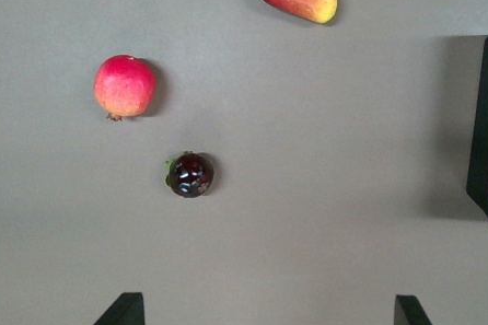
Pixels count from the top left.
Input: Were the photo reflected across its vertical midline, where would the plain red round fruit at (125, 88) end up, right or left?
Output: right
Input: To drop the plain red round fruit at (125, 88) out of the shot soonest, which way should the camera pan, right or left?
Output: right
